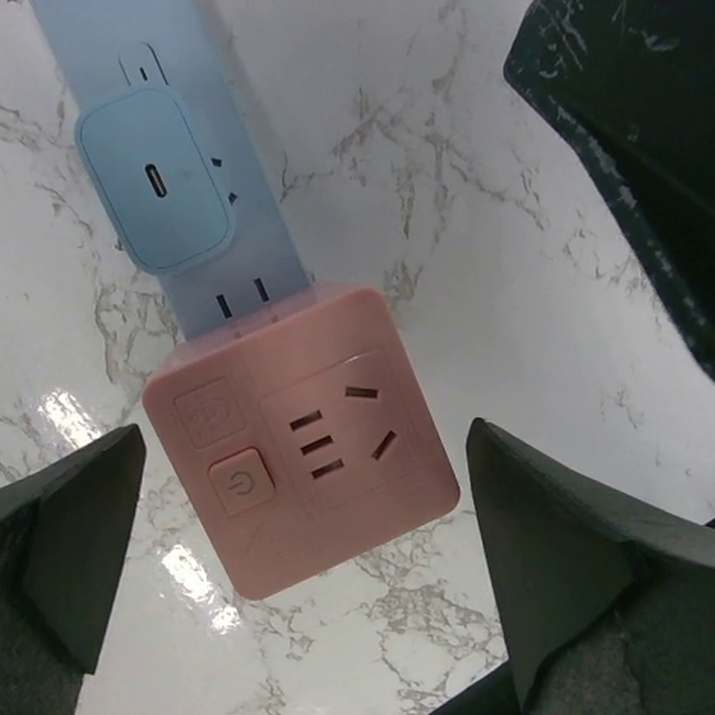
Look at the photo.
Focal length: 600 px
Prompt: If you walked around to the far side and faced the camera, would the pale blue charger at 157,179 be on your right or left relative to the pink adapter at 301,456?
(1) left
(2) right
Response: 2

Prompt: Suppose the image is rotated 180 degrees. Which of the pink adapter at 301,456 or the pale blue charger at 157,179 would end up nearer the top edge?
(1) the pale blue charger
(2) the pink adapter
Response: 2

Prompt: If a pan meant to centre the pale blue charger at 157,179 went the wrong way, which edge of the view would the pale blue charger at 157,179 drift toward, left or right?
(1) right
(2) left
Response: 2

